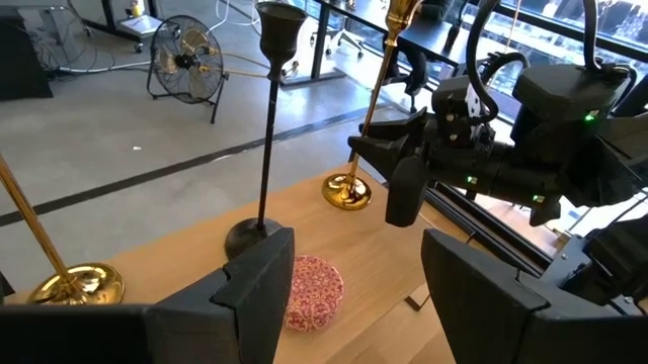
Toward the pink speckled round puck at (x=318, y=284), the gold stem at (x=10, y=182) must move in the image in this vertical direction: down.
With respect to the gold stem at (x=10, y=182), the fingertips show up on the right side of the frame.
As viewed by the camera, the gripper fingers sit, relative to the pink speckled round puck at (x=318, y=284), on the right.
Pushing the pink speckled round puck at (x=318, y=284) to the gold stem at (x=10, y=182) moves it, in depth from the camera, closer
